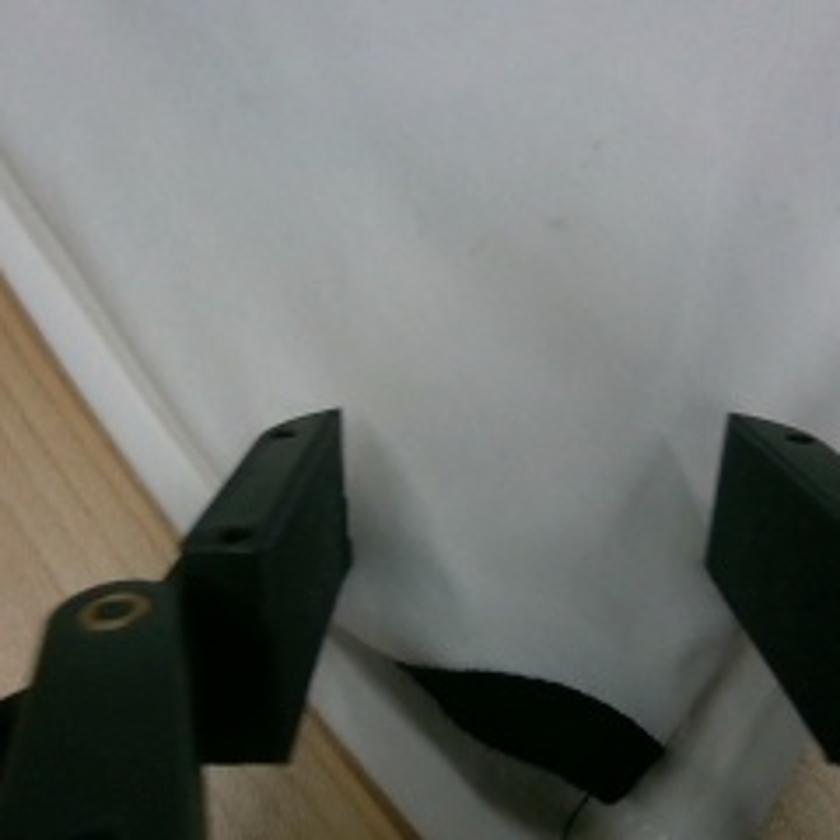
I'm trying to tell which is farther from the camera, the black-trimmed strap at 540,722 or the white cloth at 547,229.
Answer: The white cloth
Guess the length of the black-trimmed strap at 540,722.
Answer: Around 3cm
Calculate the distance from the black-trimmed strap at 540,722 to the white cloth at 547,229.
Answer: Around 8cm
